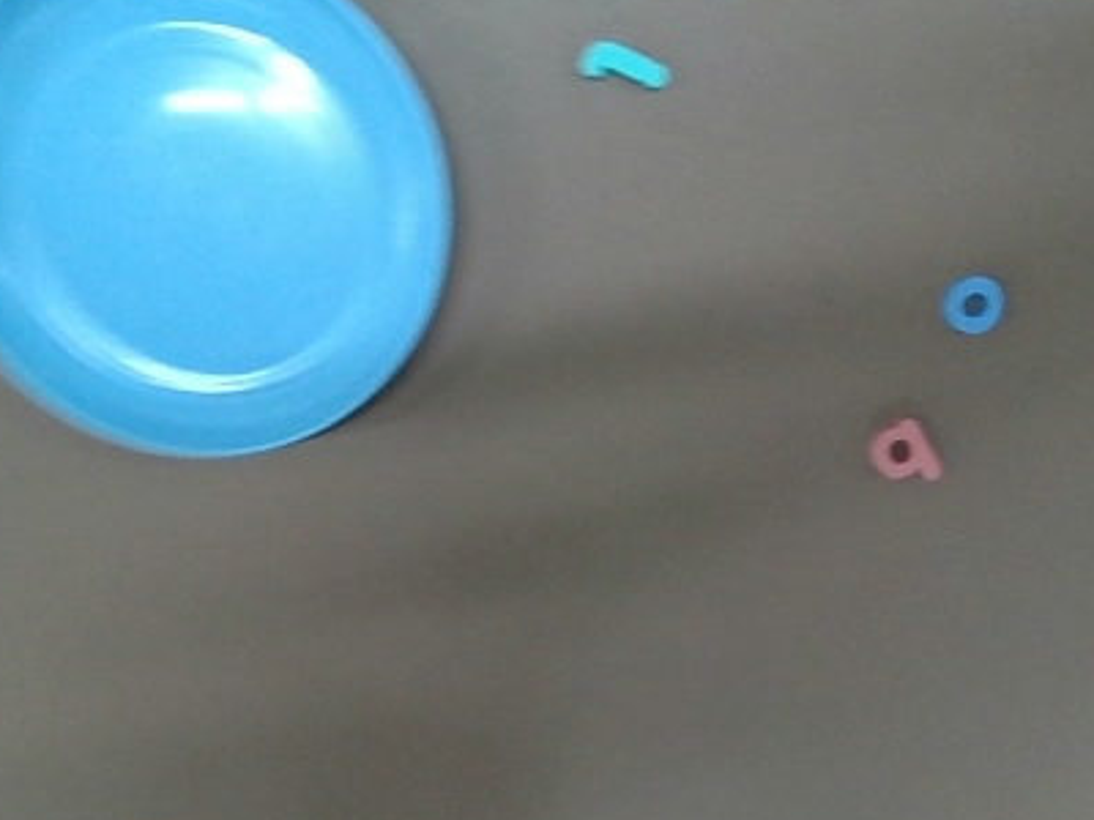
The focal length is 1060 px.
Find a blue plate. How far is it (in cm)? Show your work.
Location: (179, 192)
Edge pixels: (0, 371), (359, 12)
Span in the image = √((359 − 0)² + (371 − 12)²) = 508 px
Actual span ≈ 19.9 cm
Depth = focal length × actual span ÷ span in the image = 1060 × 19.9 ÷ 508 = 41.5 cm
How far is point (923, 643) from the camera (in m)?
0.51
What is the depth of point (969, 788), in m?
0.54
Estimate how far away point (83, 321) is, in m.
0.43
